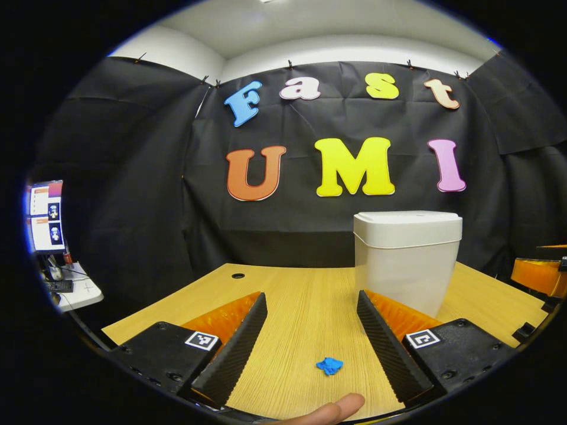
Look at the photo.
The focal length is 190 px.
> Estimate the camera's range to the wooden desk at (x=300, y=307). I need it in meters. A rough figure will do. Answer in a sentence.
I'd estimate 0.43 meters.
> How far do you reckon the wooden desk at (x=300, y=307) is from pixel (x=420, y=105), in meters? A rough figure will do. Tell me briefly.
Looks like 1.12 meters.
> What depth would a depth sensor at the camera report for pixel (x=462, y=167), in meters? A rough figure will do. Answer in a sentence.
It's 0.55 meters away.
> Judging from the image, how far is the white garbage bin at (x=407, y=259) from pixel (x=469, y=258), in meters? A rough figure will do. Tell me briefly.
About 0.78 meters.
> So which is further, pixel (x=469, y=258) or the white garbage bin at (x=407, y=259)? Tell me briefly.
Pixel (x=469, y=258), by depth.
> Report the point-to-point distance between pixel (x=372, y=188) and pixel (x=172, y=191). I need it in meters. A rough figure will do. Tell me briefly.
Best guess: 0.92 meters.
> the depth at pixel (x=172, y=191), in meters? A rough figure will do. Tell me briefly.
0.82 meters, roughly.
